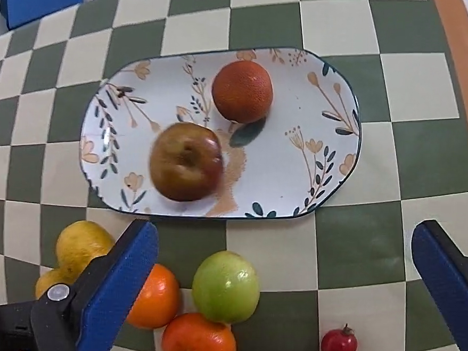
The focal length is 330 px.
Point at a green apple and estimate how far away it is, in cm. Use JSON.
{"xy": [226, 286], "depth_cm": 22.3}
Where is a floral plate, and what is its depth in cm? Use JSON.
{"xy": [329, 143], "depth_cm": 28.4}
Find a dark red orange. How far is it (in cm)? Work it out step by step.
Position in the image: (242, 90)
Edge pixels: (233, 61), (252, 122)
Size in pixels = √((252 − 233)² + (122 − 61)²) = 64 px
Real size ≈ 5.4 cm
Distance = focal length × real size / size in pixels = 330 × 5.4 / 64 = 27.8 cm
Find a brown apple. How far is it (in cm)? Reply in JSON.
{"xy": [188, 162], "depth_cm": 24.3}
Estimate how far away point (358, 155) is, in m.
0.263
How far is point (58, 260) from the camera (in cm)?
22.9
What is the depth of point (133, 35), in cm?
35.4
